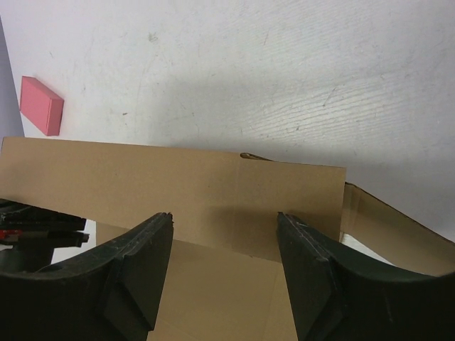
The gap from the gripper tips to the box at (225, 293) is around 0.269m.
